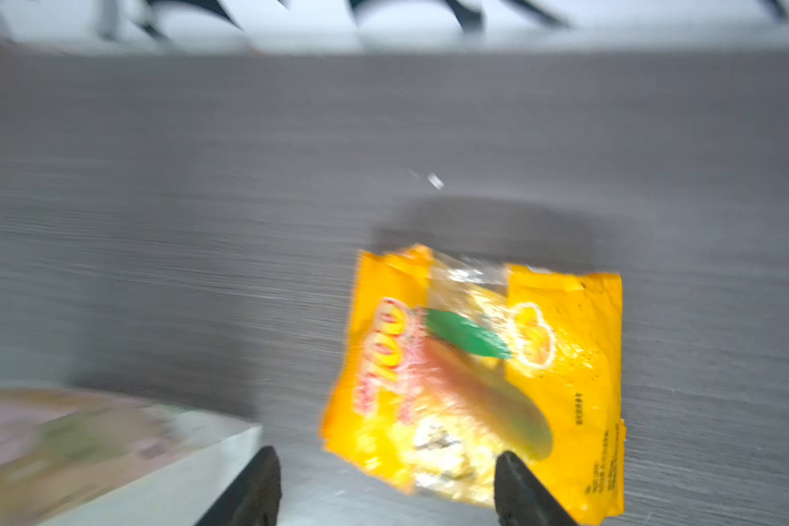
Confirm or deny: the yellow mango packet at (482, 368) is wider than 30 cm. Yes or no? no
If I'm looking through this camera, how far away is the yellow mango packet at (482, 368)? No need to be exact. 0.20 m
